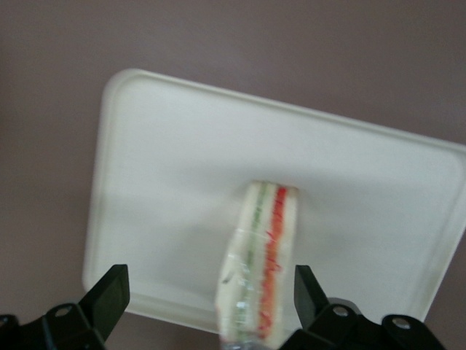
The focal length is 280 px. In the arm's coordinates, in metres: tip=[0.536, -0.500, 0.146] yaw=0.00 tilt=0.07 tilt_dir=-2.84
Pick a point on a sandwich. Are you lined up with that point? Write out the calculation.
Sandwich: at (262, 262)
Spot straight below the gripper: (231, 204)
Error right in the image ≈ 0.031 m
Error up in the image ≈ -0.033 m
Image right, in the arm's axes = (cos(yaw), sin(yaw)) = (cos(0.00), sin(0.00)) = (1.000, 0.000)
Image up, in the arm's axes = (-sin(yaw), cos(yaw)) = (0.000, 1.000)
Move = error right * image right + error up * image up = 0.031 * (1.000, 0.000) + (-0.033) * (0.000, 1.000) = (0.031, -0.033) m
Goal = tip + move = (0.536, -0.500) + (0.031, -0.033) = (0.567, -0.533) m
Length of the move = sqrt(0.031^2 + (-0.033)^2) = 0.045 m
Lined up (within 0.02 m)? 0.045 >= 0.02, so no
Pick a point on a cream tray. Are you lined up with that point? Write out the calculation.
Cream tray: at (167, 167)
Spot straight below the gripper: (231, 204)
Error right in the image ≈ -0.067 m
Error up in the image ≈ 0.039 m
Image right, in the arm's axes = (cos(yaw), sin(yaw)) = (cos(0.00), sin(0.00)) = (1.000, 0.000)
Image up, in the arm's axes = (-sin(yaw), cos(yaw)) = (0.000, 1.000)
Move = error right * image right + error up * image up = -0.067 * (1.000, 0.000) + 0.039 * (0.000, 1.000) = (-0.067, 0.039) m
Goal = tip + move = (0.536, -0.500) + (-0.067, 0.039) = (0.469, -0.461) m
Length of the move = sqrt((-0.067)^2 + 0.039^2) = 0.078 m
Lined up (within 0.02 m)? 0.078 >= 0.02, so no
